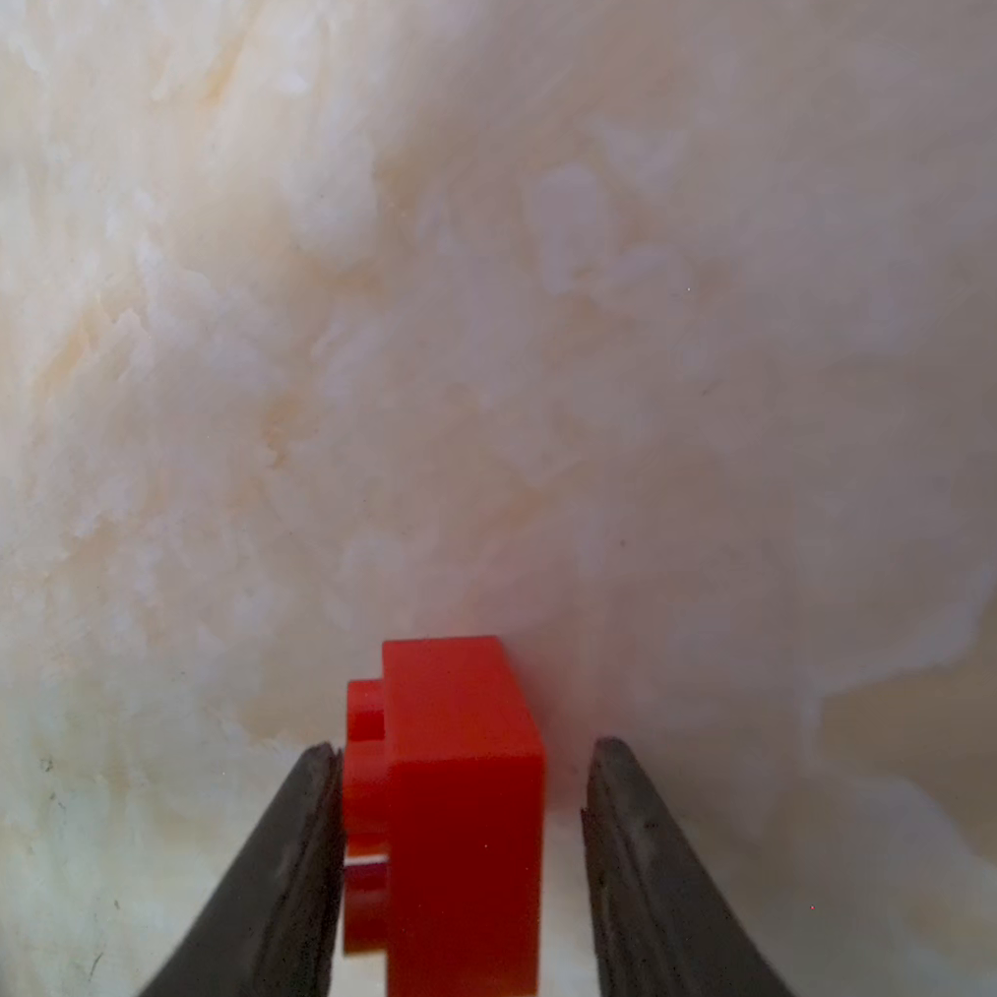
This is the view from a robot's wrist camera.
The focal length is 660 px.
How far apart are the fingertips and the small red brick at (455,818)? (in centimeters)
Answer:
Distance is 1.5 centimetres.
